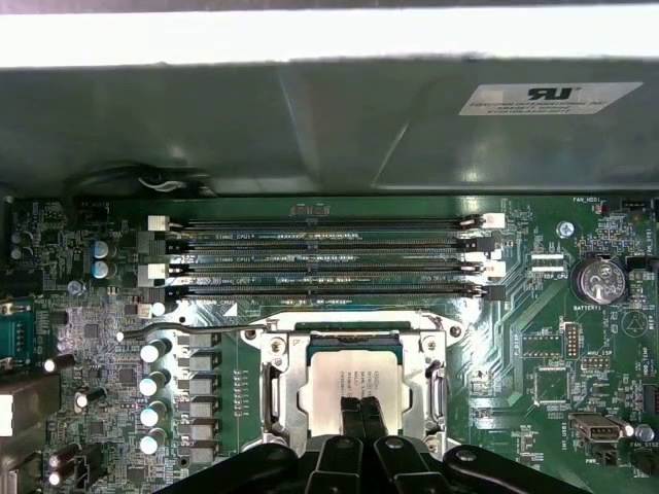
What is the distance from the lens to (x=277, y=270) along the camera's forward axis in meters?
0.187

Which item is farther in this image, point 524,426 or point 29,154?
point 524,426

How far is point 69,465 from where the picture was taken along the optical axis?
178mm

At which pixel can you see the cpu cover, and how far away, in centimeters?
(276,355), 18.2 centimeters

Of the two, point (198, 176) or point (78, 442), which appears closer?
point (198, 176)

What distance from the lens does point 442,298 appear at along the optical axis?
0.187 m

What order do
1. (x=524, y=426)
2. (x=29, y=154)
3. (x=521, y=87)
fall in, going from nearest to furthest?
1. (x=521, y=87)
2. (x=29, y=154)
3. (x=524, y=426)

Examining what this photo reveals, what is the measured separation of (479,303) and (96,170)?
0.549 ft

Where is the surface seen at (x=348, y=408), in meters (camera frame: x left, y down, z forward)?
(-0.007, 0.056, 0.146)

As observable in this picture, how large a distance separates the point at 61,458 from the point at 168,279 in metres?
0.092

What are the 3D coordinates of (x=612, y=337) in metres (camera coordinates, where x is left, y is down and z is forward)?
(-0.131, 0.040, 0.188)

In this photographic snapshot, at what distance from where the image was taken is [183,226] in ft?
0.611

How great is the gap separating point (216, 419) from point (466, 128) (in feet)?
0.533

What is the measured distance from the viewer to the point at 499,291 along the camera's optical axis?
0.170 m

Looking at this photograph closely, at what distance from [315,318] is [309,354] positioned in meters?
0.016

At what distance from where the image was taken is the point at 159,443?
18.1 cm

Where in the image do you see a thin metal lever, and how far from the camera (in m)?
[186, 329], 0.185 m

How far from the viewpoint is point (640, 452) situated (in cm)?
18.6

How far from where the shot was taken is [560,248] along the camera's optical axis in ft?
0.618
